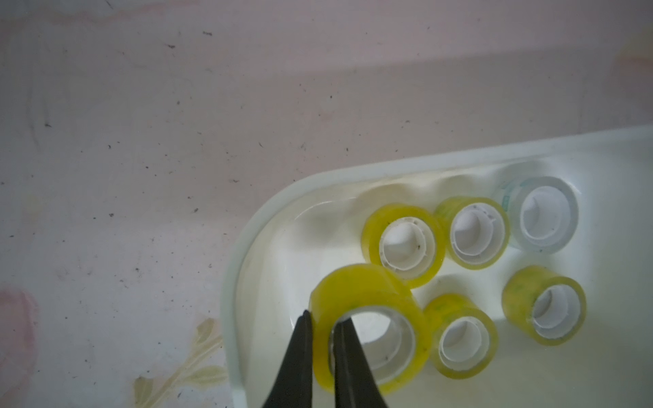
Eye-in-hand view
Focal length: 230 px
> Pixel (554,169) is how far from the camera? Roughly is fine.
161mm.
> how far pixel (469,13) from pixel (180,259)
Roughly is fine.
239mm.
> camera to pixel (498,305) distance pls
Roughly is fine.
168mm.
> Let me know the depth of pixel (105,325). Roughly is fine.
148mm.
> Tell me the distance from the viewpoint to pixel (103,317). Roughly is fine.
148mm.
> What is the true 3D distance from pixel (455,123) to pixel (498,305)? Roughly is fine.
128mm.
> Measure the straight-line distance from pixel (105,325) to pixel (554,169). Roughly is fine.
320mm.
